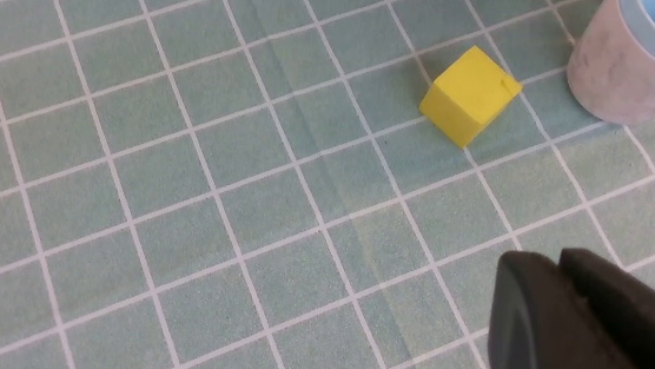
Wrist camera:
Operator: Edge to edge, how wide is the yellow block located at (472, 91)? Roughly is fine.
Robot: Something like 5 cm.
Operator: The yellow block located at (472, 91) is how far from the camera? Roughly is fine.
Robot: 39 cm, roughly.
